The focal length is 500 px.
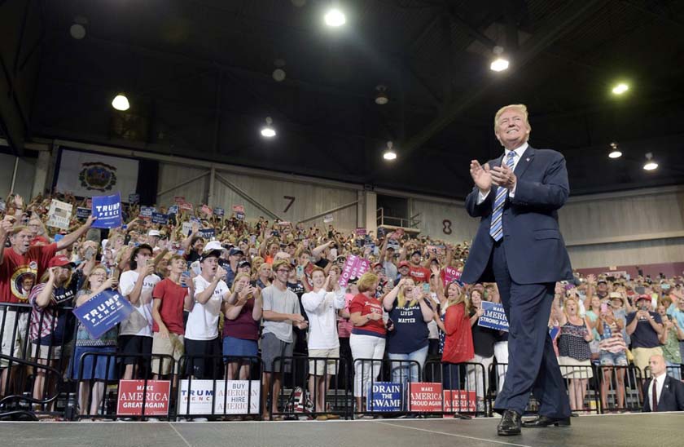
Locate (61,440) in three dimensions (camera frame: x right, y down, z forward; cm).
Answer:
(-109, 84, 196)

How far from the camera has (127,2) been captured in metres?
16.0

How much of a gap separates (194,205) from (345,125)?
7.30 m

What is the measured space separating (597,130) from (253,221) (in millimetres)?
15441

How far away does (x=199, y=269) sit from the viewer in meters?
7.36

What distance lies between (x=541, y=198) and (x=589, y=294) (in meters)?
7.54

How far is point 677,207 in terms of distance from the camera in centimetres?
2188

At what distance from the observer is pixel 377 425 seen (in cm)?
273

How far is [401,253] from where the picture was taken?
11023 millimetres

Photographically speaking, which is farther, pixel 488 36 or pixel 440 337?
pixel 488 36

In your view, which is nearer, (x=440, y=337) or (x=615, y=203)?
(x=440, y=337)

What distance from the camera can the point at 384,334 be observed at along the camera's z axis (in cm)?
658

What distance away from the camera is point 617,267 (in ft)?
73.6

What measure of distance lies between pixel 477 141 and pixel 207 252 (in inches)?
757

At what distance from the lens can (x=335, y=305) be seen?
21.5 ft

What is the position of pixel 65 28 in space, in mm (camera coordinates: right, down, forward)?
(-9360, -6575, 17031)

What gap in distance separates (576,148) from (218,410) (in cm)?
2200

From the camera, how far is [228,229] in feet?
45.8

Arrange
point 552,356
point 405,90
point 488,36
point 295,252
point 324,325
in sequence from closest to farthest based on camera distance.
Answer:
point 552,356 < point 324,325 < point 295,252 < point 488,36 < point 405,90

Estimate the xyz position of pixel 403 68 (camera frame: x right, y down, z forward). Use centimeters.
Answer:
(236, -595, 1928)

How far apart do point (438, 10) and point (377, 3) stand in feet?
6.25

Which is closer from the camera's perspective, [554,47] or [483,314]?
[483,314]

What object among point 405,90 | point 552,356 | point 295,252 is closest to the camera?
point 552,356
